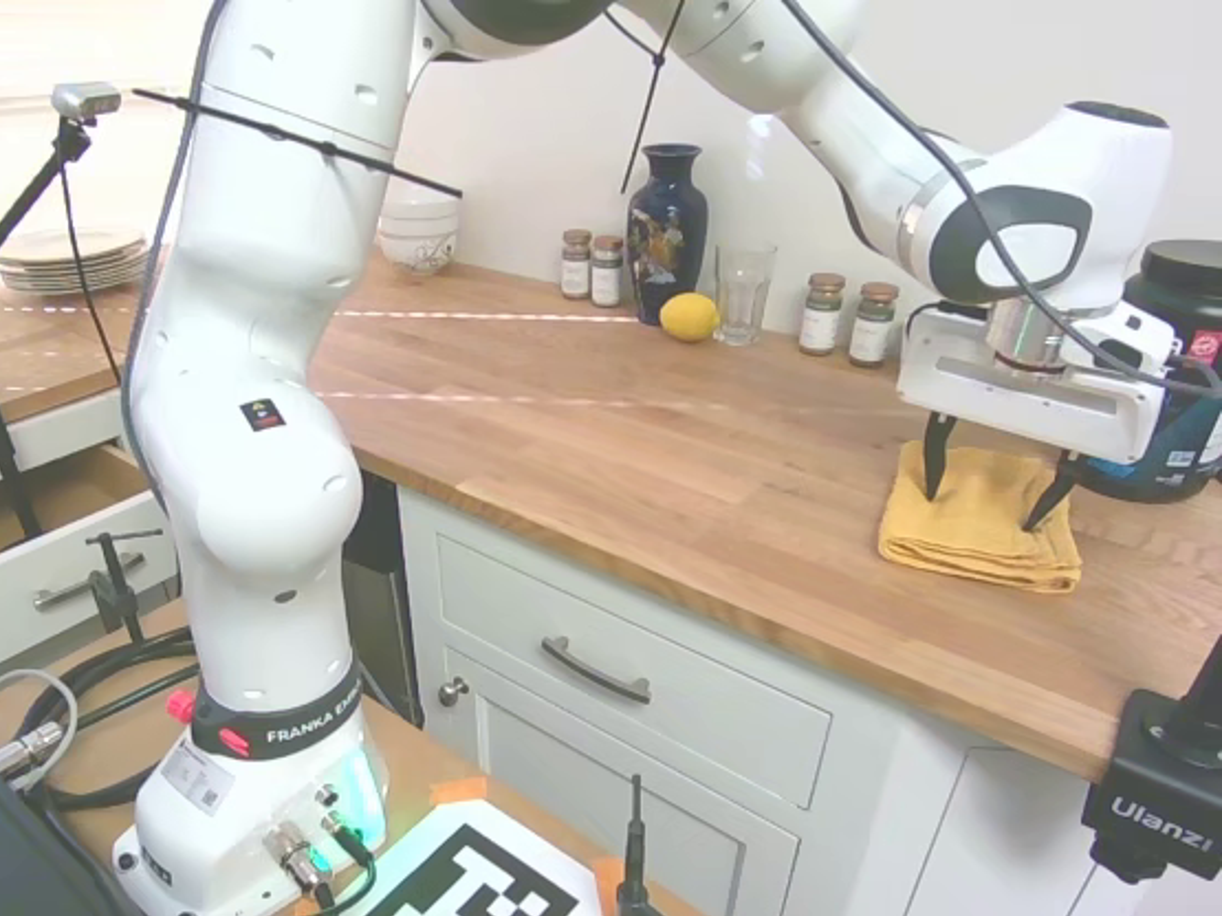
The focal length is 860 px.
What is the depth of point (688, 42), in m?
0.522
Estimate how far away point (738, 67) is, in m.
0.521
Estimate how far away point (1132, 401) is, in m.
0.665
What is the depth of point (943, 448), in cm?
79.3
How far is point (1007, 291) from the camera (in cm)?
61.5
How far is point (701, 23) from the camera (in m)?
0.504
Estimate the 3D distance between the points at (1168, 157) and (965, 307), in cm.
16.7
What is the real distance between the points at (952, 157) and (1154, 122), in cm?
12.1
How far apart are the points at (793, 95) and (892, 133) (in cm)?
17.6
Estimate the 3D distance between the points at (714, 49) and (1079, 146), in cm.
27.5
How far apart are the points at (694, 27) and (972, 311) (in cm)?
37.0
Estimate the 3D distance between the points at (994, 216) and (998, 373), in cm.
18.1
